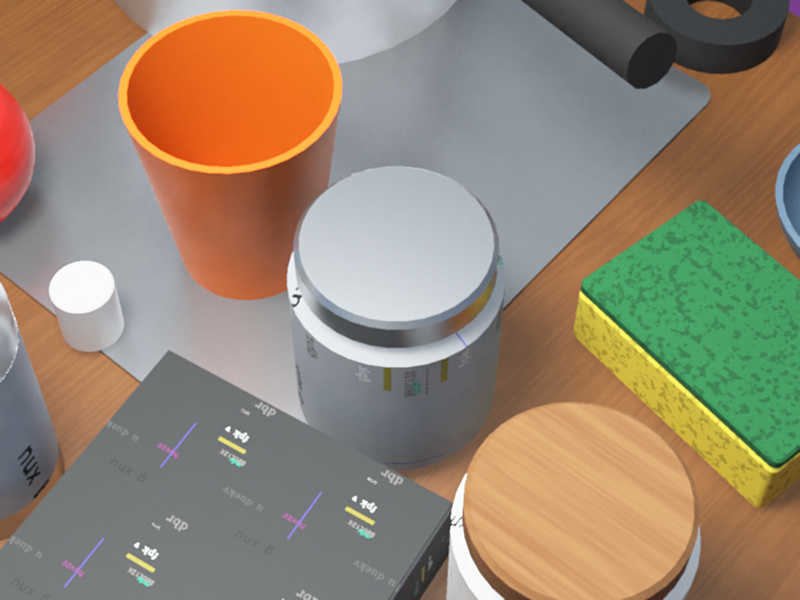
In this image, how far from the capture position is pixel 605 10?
1.735 feet

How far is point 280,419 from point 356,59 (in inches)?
8.72

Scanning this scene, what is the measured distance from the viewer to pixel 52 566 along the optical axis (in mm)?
520

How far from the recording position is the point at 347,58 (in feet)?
2.323

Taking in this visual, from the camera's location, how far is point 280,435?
1.807 feet

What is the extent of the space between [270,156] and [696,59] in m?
0.207

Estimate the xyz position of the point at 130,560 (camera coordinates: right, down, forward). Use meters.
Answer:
(-0.092, 0.089, 0.522)

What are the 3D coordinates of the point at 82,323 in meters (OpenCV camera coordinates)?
(-0.124, 0.009, 0.598)

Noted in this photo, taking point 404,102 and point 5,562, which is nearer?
point 5,562

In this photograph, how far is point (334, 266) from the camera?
519 mm

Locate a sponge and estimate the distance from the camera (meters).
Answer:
(706, 344), 0.576 meters

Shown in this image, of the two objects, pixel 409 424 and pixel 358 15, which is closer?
pixel 409 424

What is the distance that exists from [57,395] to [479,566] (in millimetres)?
217

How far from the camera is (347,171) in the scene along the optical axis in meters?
0.671

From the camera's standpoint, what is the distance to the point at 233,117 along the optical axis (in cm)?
62.9

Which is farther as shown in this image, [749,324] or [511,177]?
[511,177]

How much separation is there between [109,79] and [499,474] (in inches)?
12.66

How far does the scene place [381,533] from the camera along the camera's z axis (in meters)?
0.528
